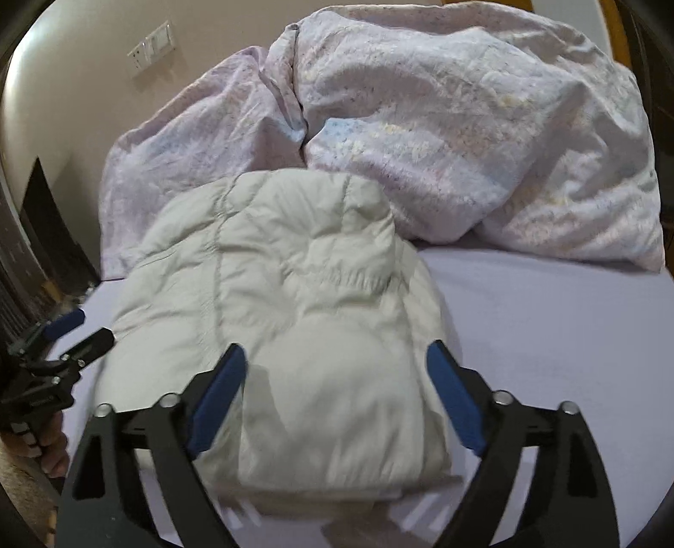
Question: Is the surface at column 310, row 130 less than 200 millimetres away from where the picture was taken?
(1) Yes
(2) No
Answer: (2) No

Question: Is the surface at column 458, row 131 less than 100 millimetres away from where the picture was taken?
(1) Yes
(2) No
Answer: (2) No

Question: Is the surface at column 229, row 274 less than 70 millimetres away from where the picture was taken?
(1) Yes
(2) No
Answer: (2) No

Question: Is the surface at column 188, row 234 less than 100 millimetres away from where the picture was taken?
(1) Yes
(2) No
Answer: (2) No

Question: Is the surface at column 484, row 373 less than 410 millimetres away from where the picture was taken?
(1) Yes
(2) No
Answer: (1) Yes

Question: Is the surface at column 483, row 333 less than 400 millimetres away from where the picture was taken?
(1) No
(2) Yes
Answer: (2) Yes

